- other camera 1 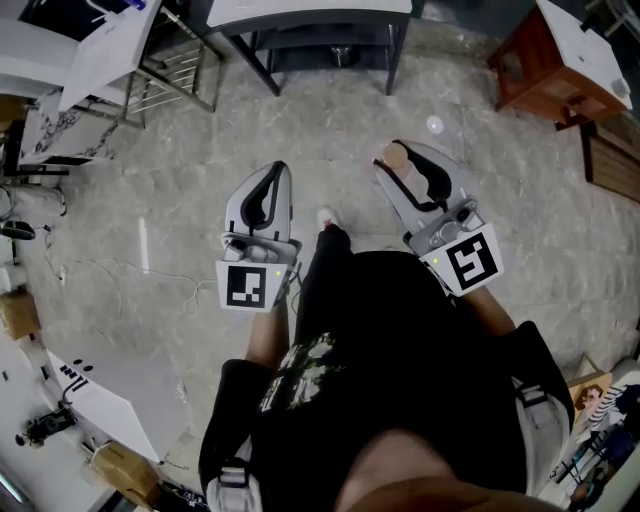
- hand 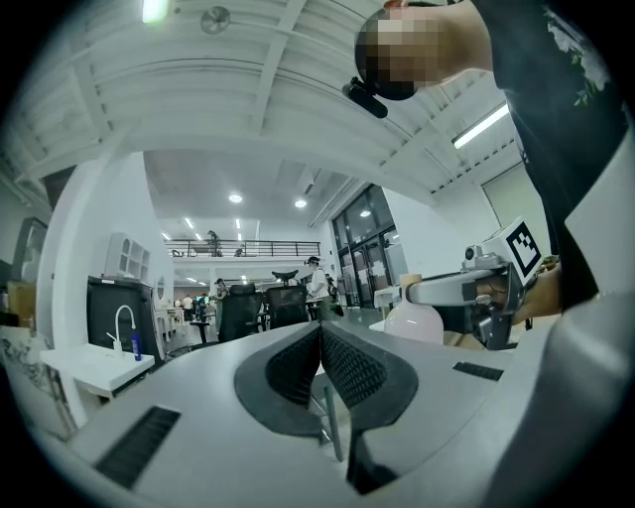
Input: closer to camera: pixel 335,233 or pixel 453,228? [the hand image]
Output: pixel 453,228
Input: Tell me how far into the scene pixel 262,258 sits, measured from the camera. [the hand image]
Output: 6.18 m
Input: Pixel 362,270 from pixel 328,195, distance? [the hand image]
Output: 3.48 m
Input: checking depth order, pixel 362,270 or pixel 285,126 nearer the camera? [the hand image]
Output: pixel 285,126
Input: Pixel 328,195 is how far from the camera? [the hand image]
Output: 6.33 m
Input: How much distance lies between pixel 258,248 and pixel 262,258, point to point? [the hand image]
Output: 0.73 m
